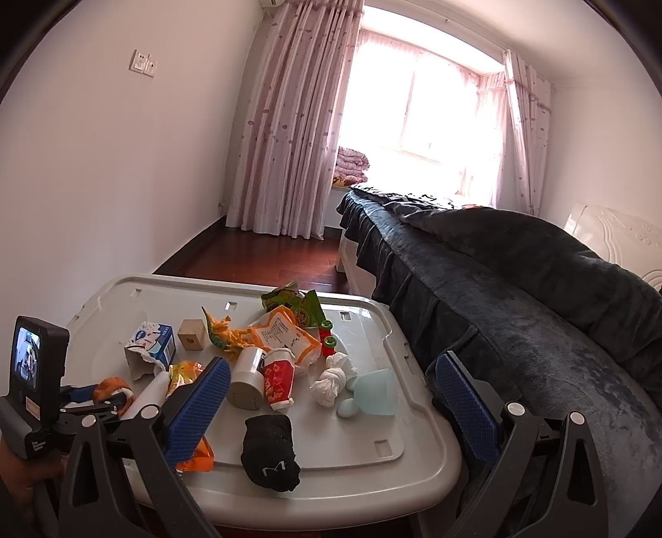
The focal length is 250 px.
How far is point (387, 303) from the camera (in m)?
0.62
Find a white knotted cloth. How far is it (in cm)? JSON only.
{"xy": [331, 379], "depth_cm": 31.5}
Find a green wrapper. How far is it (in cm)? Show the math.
Location: (296, 304)
Endpoints: (271, 291), (324, 316)
Span in pixels = sqrt((324 - 271)^2 + (316 - 291)^2) = 59 px
Physical span ≈ 10.4 cm
Distance from the camera = focal length * physical span / span in pixels = 250 * 10.4 / 59 = 44.1 cm
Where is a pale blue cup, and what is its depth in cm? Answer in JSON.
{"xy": [379, 391], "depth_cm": 28.9}
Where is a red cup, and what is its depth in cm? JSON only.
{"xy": [278, 379], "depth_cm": 28.6}
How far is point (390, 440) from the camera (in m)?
0.27
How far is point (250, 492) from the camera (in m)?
0.18
